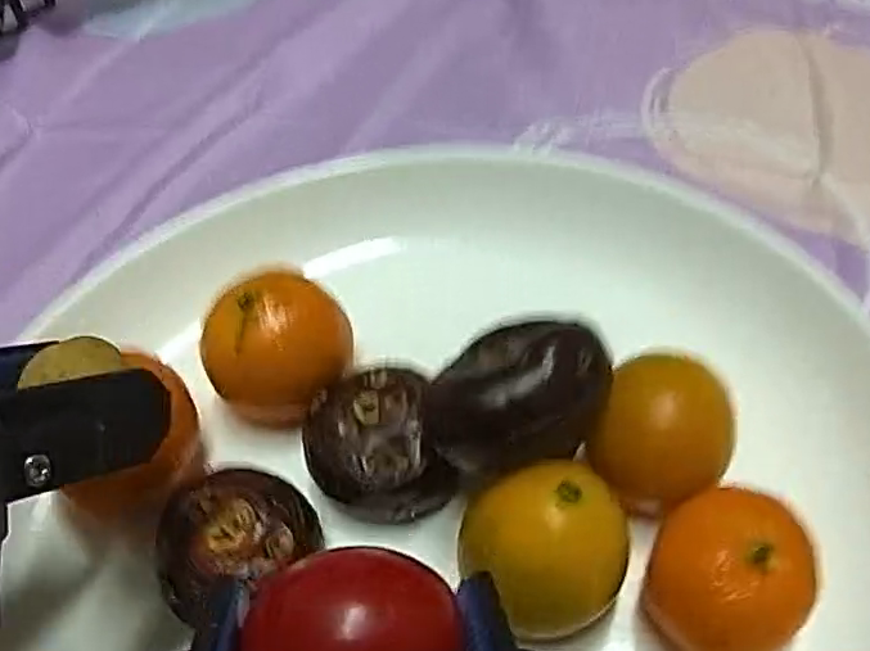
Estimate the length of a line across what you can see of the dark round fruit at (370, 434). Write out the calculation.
Real size ≈ 3.8 cm
Endpoints: (350, 373), (400, 523)
Apparent size = sqrt((400 - 350)^2 + (523 - 373)^2) = 158 px
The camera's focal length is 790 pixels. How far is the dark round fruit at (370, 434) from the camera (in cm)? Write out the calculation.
Distance from the camera = focal length * real size / apparent size = 790 * 3.8 / 158 = 19.0 cm
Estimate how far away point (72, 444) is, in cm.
12.2
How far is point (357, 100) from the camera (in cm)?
32.9
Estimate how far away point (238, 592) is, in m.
0.113
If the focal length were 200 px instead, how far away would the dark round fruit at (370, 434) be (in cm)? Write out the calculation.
Distance from the camera = focal length * real size / apparent size = 200 * 3.8 / 158 = 4.8 cm
